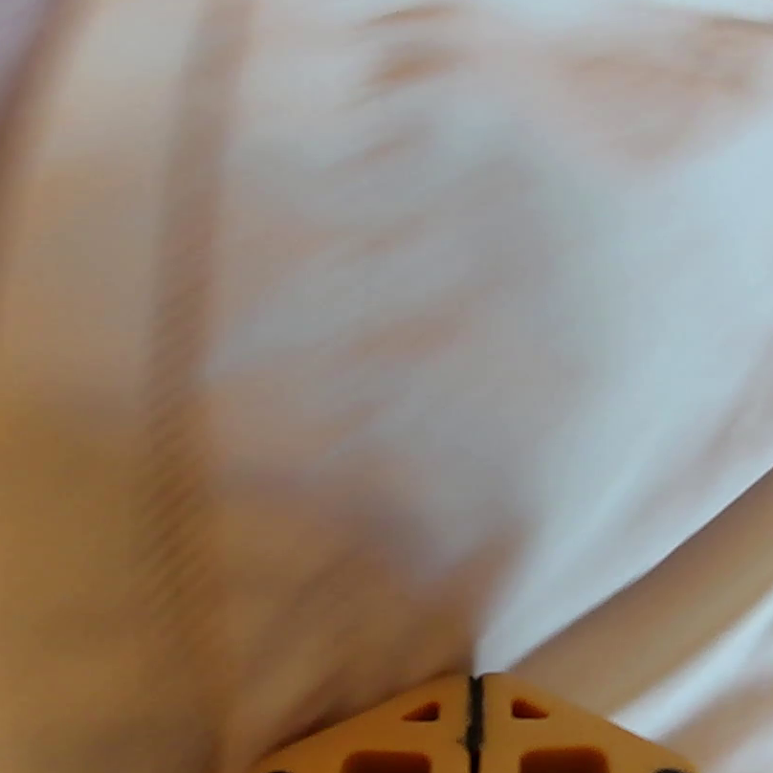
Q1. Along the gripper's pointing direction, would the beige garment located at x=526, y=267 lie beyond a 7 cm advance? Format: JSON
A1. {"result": false}

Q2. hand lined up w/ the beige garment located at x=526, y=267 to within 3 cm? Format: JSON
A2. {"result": false}

